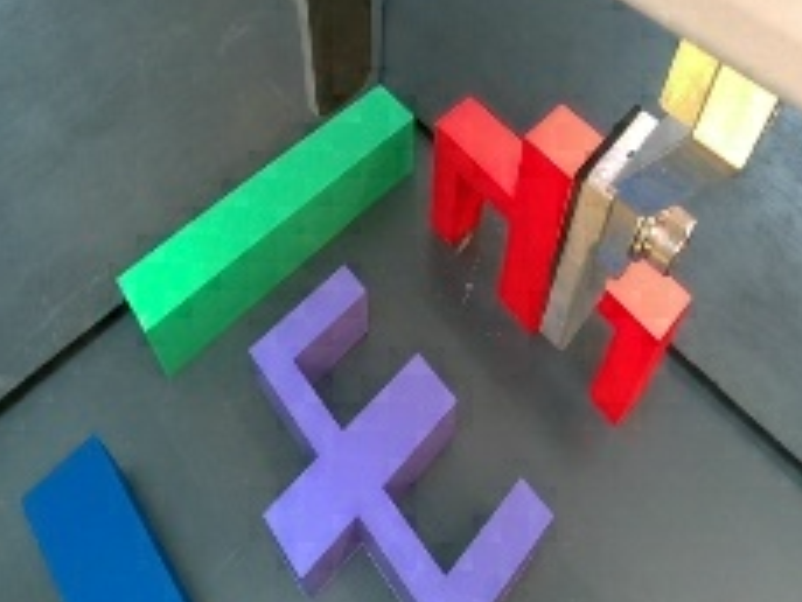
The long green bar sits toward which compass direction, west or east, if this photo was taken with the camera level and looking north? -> West
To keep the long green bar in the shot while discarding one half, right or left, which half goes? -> Right
